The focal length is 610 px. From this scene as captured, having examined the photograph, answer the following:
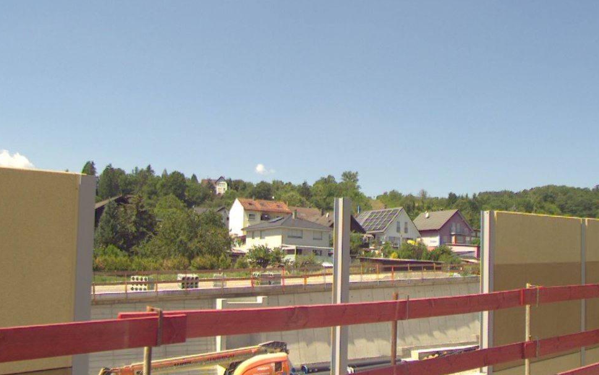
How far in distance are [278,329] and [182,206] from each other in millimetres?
34442

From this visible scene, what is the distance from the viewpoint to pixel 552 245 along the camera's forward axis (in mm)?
16636

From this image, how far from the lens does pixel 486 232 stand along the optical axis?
14.9 metres

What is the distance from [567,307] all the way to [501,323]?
11.1 ft

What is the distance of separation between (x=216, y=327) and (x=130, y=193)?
158 ft

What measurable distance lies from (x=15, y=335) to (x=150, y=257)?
63166mm

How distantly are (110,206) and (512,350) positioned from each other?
67.3 meters

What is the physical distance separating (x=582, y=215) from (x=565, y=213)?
3.22ft

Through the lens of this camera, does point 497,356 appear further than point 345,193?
Yes

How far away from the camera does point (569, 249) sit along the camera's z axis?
56.5ft

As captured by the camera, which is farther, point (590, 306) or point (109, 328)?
point (109, 328)

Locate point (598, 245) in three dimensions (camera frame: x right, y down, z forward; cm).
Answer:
(891, 168, 1851)

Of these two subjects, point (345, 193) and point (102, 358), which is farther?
point (102, 358)

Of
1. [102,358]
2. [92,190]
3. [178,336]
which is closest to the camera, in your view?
[92,190]

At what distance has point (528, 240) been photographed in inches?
624

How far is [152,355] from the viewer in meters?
31.1

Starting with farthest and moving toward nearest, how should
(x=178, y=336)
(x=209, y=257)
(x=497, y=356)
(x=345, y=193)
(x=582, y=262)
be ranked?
(x=209, y=257)
(x=178, y=336)
(x=582, y=262)
(x=497, y=356)
(x=345, y=193)

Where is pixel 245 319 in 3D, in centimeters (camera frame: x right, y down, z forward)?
(-325, 758, 3596)

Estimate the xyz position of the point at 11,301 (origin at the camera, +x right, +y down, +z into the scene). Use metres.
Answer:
(-3.58, 1.37, 7.43)

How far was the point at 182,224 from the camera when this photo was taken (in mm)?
70377

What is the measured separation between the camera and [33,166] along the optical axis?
7789 millimetres

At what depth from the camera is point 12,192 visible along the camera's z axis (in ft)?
24.9

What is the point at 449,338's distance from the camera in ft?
159
